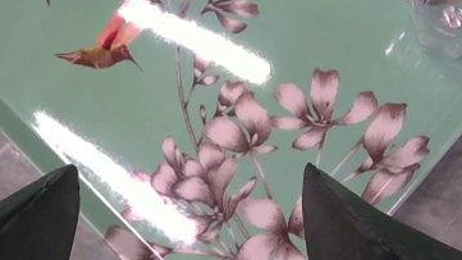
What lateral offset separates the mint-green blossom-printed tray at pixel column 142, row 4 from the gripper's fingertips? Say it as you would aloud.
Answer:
Four centimetres to the left
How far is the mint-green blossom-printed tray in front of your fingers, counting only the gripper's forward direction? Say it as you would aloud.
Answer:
Twenty centimetres
